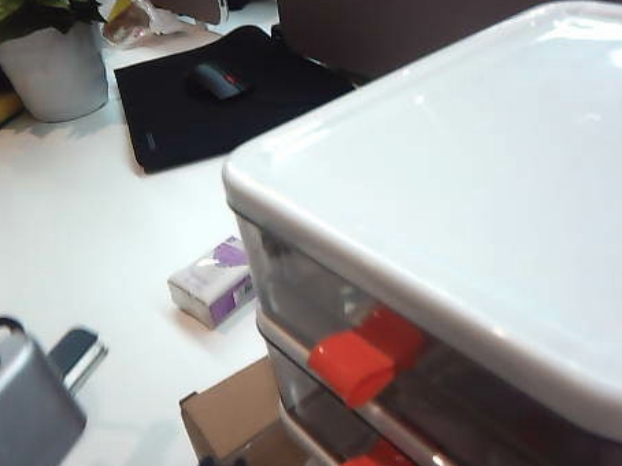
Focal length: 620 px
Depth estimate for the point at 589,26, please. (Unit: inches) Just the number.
8.9
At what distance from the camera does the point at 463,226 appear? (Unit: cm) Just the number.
13.7
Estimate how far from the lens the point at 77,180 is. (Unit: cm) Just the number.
73.9
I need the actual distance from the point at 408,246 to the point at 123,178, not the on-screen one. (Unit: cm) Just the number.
64.4
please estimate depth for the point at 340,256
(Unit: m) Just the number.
0.139
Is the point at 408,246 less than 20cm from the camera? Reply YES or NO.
YES
